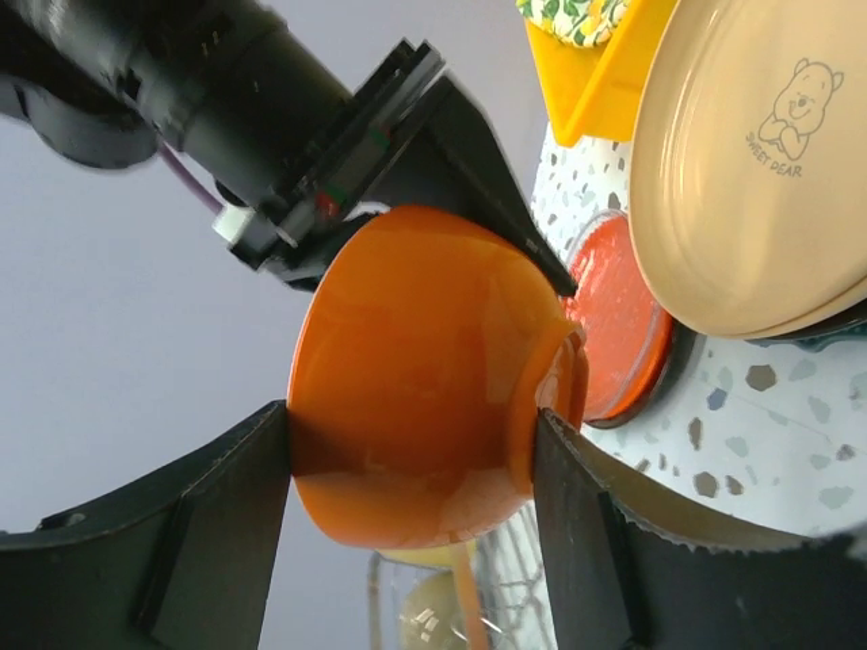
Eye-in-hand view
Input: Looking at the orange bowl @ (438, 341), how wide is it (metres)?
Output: Somewhere near 0.068 m.
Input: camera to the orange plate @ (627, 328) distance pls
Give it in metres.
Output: It's roughly 0.370 m from the lens.
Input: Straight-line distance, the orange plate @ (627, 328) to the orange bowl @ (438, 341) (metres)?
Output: Just about 0.276 m.
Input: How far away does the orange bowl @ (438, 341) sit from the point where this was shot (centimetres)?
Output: Approximately 12.7 cm.
